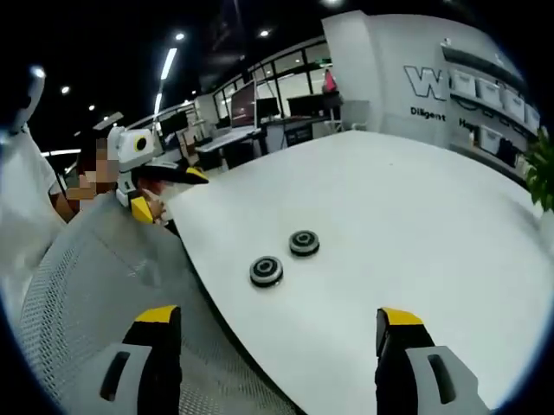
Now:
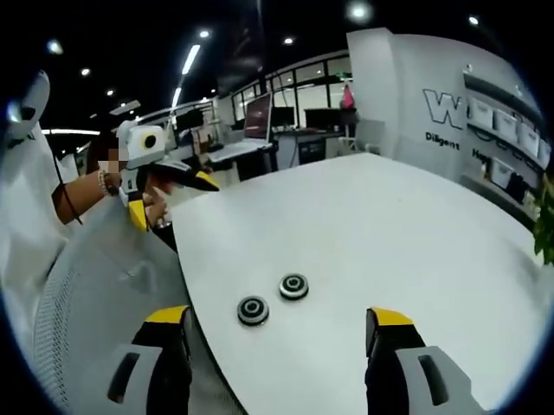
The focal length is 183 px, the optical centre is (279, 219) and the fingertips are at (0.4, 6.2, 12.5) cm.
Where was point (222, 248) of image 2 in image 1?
[224, 224]
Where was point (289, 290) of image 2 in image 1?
[300, 245]
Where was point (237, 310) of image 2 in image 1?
[250, 272]
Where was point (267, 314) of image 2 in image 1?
[281, 272]
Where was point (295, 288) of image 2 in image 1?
[306, 243]
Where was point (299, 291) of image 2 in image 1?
[310, 246]
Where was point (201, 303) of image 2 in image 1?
[209, 277]
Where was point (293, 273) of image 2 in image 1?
[301, 230]
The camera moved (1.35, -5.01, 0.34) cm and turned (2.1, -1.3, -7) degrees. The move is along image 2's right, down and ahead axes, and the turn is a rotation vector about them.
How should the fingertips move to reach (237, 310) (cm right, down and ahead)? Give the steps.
Same point in image 1: (250, 272)
Lens distortion: too large to triangulate
Depth: about 22.3 cm
Right of the camera: about -5.7 cm
Down from the camera: about 12.5 cm
From the fingertips = (right, down, depth) - fingertips = (-5.7, 12.5, 22.3) - (0.4, 6.2, 12.5) = (-6.1, 6.3, 9.8) cm
Between the fingers? no
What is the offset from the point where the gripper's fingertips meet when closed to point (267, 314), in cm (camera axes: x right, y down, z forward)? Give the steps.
Same point in image 1: (281, 272)
Lens distortion: too large to triangulate
Depth: about 21.9 cm
Right of the camera: about -1.6 cm
Down from the camera: about 12.5 cm
From the fingertips = (right, down, depth) - fingertips = (-1.6, 12.5, 21.9) - (0.4, 6.2, 12.5) = (-2.0, 6.3, 9.4) cm
Between the fingers? no
